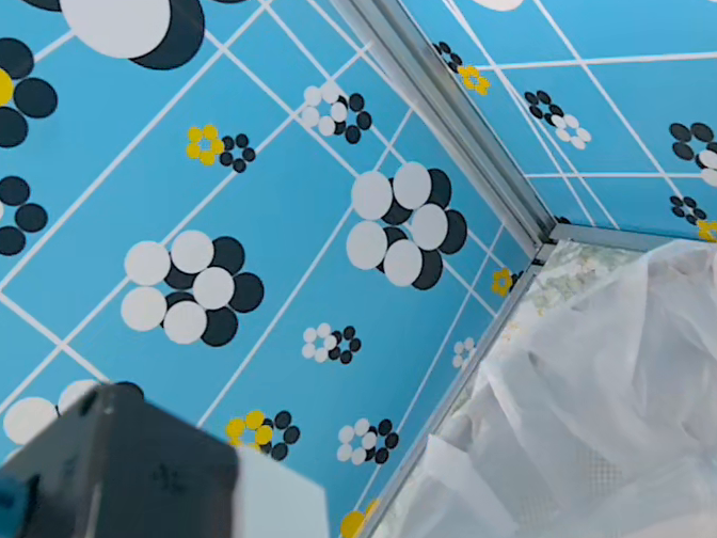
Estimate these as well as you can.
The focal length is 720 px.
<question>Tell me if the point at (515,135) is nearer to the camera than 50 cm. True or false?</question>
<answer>False</answer>
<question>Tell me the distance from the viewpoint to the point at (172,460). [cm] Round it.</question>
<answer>11 cm</answer>
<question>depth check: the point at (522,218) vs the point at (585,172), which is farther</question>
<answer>The point at (522,218)</answer>
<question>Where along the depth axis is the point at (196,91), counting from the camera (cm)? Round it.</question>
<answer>62 cm</answer>
